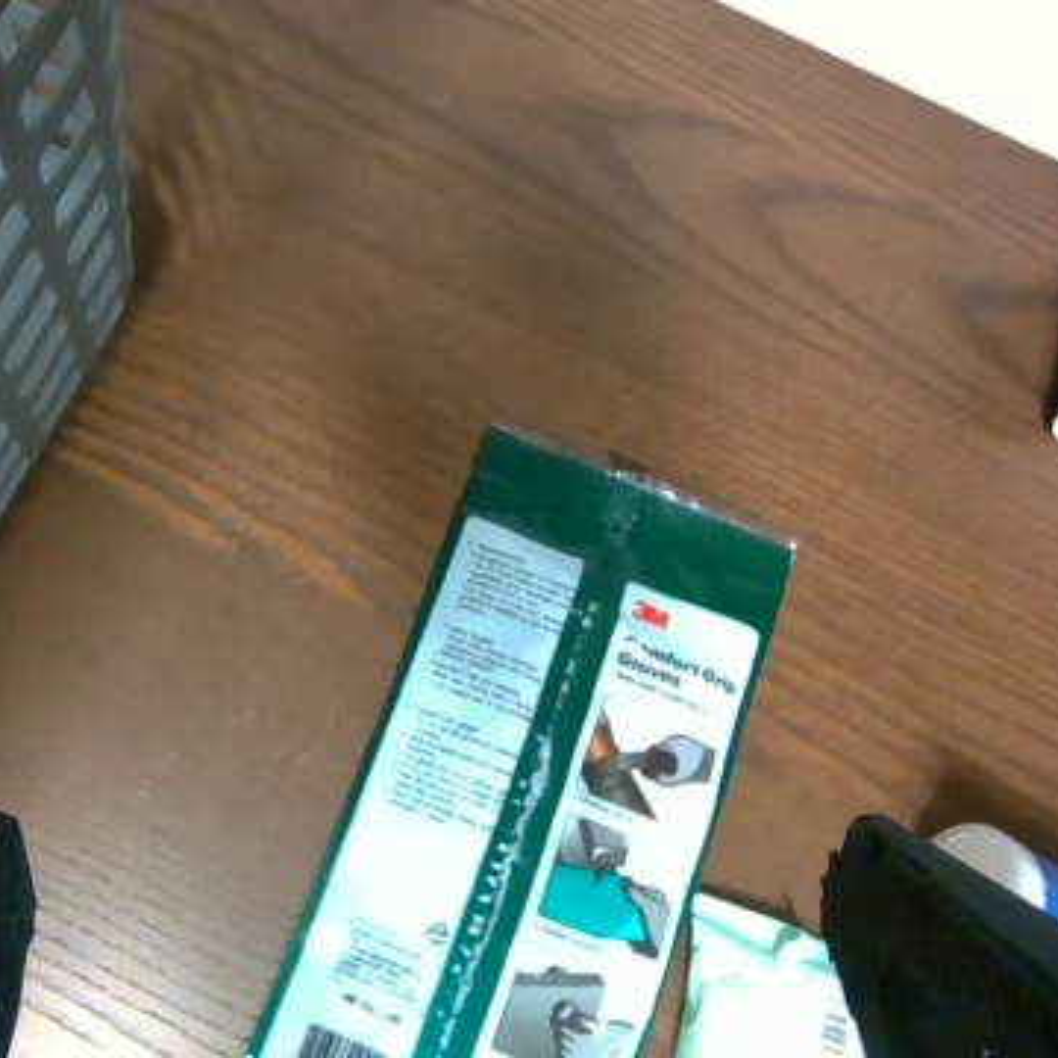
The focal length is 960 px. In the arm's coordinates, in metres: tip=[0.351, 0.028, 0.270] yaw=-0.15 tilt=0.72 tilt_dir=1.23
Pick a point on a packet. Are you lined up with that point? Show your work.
Packet: pixel (483, 944)
Going straight down, the gripper lands at: (303, 797)
Offset right in the image ≈ 0.066 m
Offset up in the image ≈ -0.051 m
Image right, in the arm's axes = (cos(yaw), sin(yaw)) = (cos(-0.15), sin(-0.15)) = (0.989, -0.149)
Image up, in the arm's axes = (-sin(yaw), cos(yaw)) = (0.149, 0.989)
Move = offset right × image right + offset up × image up = 0.066 × (0.989, -0.149) + (-0.051) × (0.149, 0.989) = (0.058, -0.060) m
Target = tip + move = (0.351, 0.028) + (0.058, -0.060) = (0.409, -0.032) m
Distance to move = √(0.058² + (-0.060)²) = 0.083 m
Lined up (within 0.02 m)? 0.083 ≥ 0.02, so no
